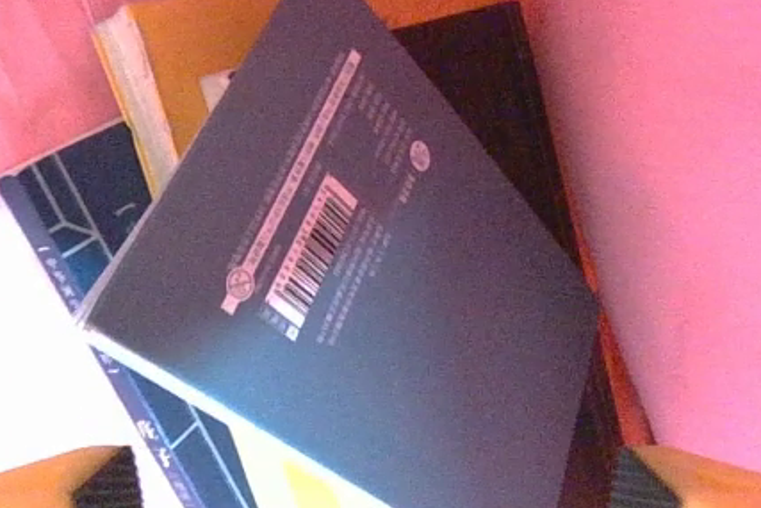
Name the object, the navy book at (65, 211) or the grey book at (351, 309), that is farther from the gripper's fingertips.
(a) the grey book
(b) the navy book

(b)

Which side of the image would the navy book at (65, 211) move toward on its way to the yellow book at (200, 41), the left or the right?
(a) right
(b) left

(a)

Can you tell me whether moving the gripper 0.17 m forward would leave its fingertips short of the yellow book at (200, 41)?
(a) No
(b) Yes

(a)

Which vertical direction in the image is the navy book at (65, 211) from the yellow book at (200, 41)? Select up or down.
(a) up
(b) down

(b)

